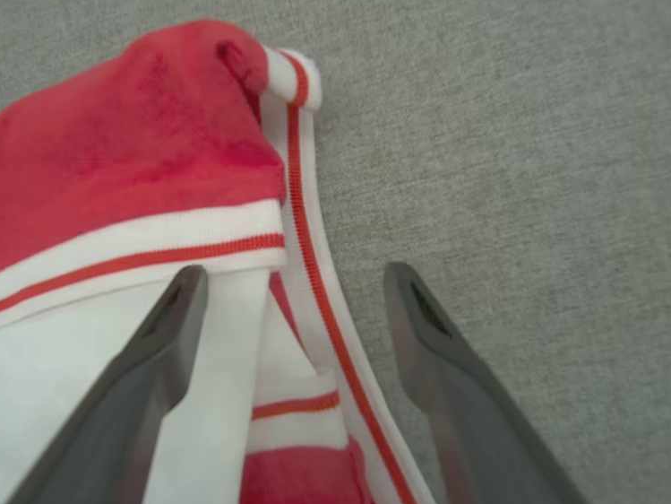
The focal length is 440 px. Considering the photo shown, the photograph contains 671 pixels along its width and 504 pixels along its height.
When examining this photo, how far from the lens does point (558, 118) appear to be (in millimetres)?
123

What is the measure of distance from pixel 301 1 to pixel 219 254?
85 mm

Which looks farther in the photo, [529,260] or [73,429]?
[529,260]

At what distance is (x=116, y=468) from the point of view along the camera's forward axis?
6.0 centimetres

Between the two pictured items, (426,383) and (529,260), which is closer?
(426,383)

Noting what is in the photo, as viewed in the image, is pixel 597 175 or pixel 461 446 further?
pixel 597 175

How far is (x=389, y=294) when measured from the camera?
0.105 metres

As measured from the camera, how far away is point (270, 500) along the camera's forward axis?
11.3cm

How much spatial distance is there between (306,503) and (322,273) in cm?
5.9

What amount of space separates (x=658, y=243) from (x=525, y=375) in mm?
47

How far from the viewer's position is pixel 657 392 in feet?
0.387

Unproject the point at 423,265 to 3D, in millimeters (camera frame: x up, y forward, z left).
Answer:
(-3, 124, -23)

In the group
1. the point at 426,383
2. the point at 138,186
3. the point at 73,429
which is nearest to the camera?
the point at 73,429

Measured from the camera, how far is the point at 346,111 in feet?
0.422

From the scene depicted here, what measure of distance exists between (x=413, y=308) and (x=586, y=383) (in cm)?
5.8

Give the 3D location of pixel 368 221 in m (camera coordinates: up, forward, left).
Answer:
(0.009, 0.126, -0.009)

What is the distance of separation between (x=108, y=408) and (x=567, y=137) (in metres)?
0.124

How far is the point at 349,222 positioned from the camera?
126 millimetres

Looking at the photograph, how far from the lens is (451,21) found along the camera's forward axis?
129mm

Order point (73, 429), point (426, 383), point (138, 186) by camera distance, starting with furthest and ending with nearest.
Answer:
1. point (138, 186)
2. point (426, 383)
3. point (73, 429)

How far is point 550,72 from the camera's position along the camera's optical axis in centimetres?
12.5

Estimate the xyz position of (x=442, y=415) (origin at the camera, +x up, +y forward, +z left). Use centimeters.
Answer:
(-2.7, 7.7, -1.8)

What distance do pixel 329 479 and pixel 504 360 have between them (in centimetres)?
5.4
